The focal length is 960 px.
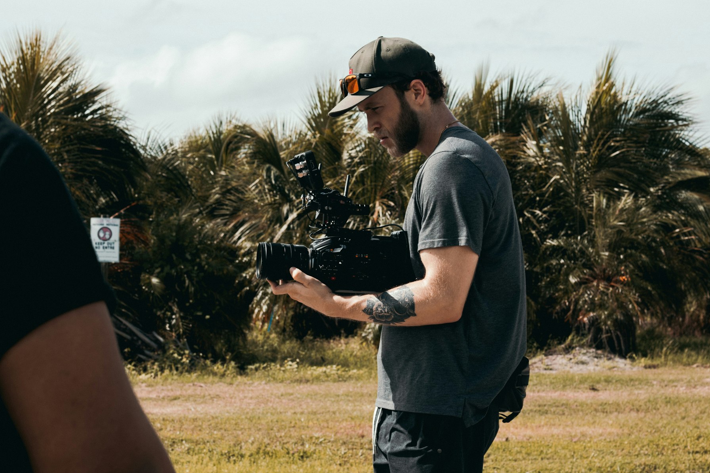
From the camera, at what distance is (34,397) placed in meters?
1.01

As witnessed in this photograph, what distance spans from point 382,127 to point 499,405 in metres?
0.99

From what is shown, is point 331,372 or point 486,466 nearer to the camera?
point 486,466

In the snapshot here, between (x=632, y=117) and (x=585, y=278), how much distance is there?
8.82ft

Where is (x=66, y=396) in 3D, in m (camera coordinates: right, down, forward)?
(-0.30, 0.17, 1.01)

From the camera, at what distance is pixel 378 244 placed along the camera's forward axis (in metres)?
3.16

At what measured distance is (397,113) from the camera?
3157mm

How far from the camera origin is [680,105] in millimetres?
14244

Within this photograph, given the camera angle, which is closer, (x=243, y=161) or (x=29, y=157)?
(x=29, y=157)

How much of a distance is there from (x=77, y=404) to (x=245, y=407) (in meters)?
8.23

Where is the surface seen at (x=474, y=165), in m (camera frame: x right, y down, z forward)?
(0.36, -0.22, 2.92)

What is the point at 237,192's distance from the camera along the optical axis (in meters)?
14.4

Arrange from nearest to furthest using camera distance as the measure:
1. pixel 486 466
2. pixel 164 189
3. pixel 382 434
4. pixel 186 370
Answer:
pixel 382 434
pixel 486 466
pixel 186 370
pixel 164 189

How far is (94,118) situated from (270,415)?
4821mm

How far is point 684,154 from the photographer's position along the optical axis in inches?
563

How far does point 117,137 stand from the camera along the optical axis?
11711 millimetres

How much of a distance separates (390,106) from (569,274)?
34.3ft

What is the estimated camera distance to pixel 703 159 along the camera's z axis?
564 inches

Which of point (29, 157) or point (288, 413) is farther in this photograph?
point (288, 413)

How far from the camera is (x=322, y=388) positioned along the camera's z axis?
34.5 ft

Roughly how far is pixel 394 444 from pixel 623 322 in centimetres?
1090

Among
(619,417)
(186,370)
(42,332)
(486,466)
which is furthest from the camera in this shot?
(186,370)

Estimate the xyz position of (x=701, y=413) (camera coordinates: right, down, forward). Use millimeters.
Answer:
(3190, 1633, 8919)
